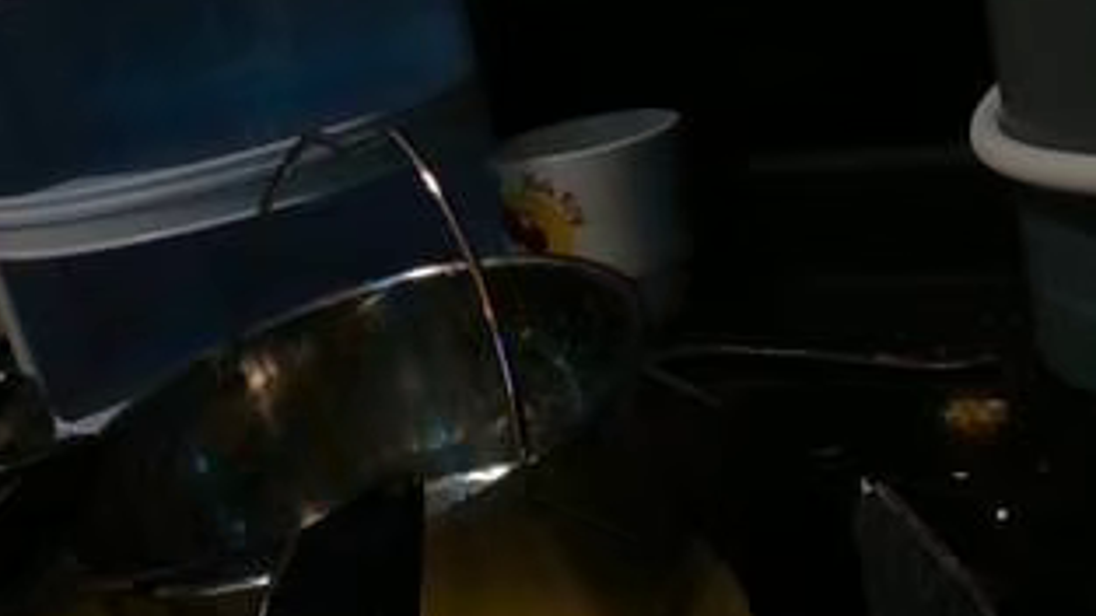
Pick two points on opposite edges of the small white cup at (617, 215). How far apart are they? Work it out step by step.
Real size ≈ 7.6 cm
Opposite edges: (504, 226), (685, 210)
Size in pixels = √((685 − 504)² + (226 − 210)²) = 182 px
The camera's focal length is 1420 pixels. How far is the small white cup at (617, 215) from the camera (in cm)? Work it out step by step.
Distance = focal length × real size ÷ size in pixels = 1420 × 7.6 ÷ 182 = 59.3 cm
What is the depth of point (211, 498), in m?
0.38
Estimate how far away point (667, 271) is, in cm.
59.2
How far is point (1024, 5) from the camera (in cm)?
40.5
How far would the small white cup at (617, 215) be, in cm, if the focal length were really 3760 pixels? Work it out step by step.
Distance = focal length × real size ÷ size in pixels = 3760 × 7.6 ÷ 182 = 157.0 cm
